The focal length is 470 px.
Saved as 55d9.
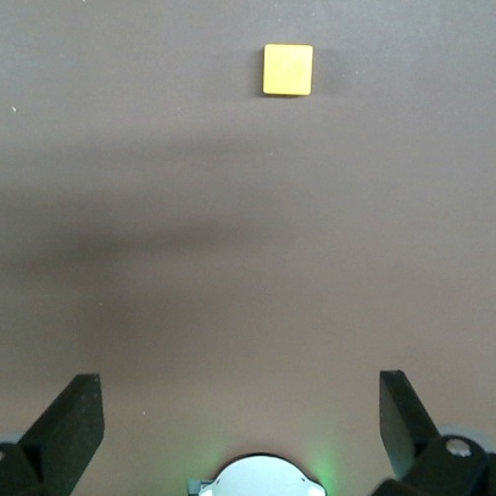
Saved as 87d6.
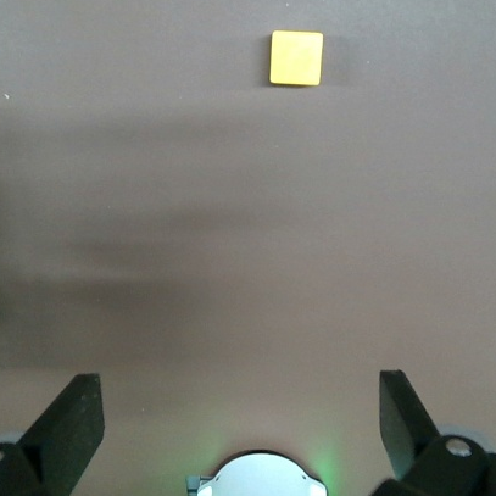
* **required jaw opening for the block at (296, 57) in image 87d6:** 2in
